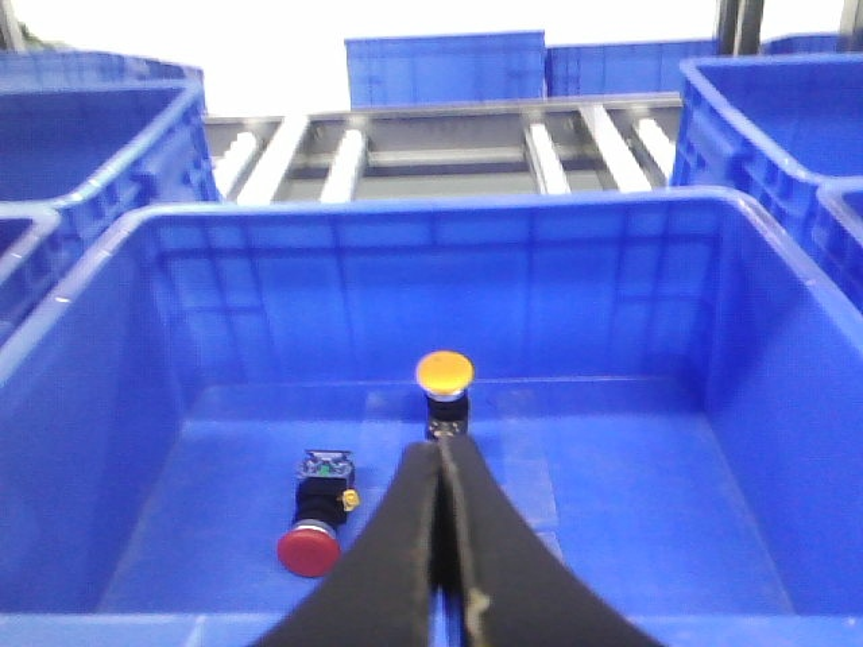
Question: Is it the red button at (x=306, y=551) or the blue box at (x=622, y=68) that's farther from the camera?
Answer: The blue box

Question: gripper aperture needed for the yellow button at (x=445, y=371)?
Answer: Roughly 3.9 cm

